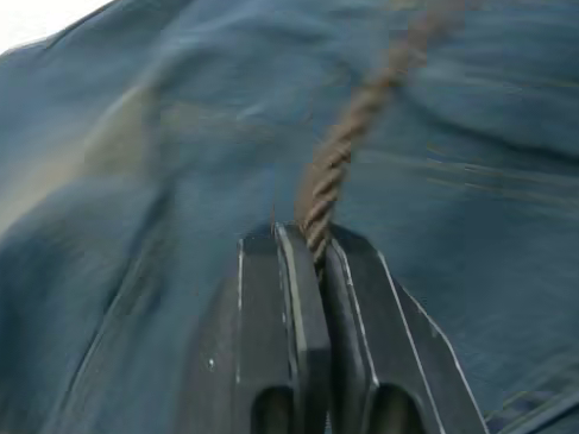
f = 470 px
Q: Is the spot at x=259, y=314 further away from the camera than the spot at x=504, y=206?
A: No.
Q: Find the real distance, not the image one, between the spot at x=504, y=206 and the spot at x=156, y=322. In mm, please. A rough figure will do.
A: 135 mm.
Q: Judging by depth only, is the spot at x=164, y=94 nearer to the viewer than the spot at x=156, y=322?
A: No.
